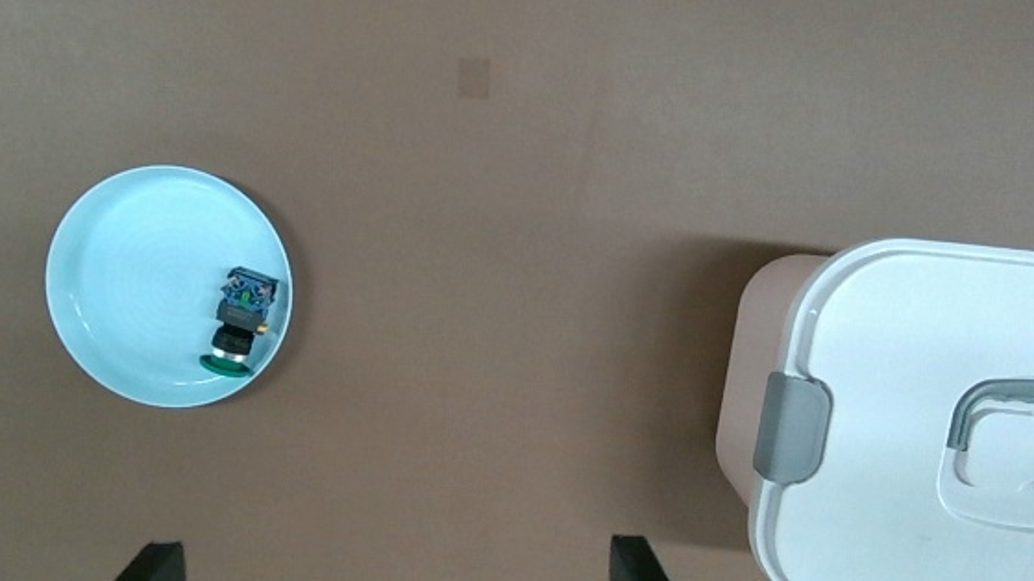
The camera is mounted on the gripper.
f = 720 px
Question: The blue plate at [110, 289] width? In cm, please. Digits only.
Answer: 18.5

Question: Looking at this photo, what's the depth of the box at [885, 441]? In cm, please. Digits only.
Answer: 41.9

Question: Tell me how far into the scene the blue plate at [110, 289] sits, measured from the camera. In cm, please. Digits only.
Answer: 55.1

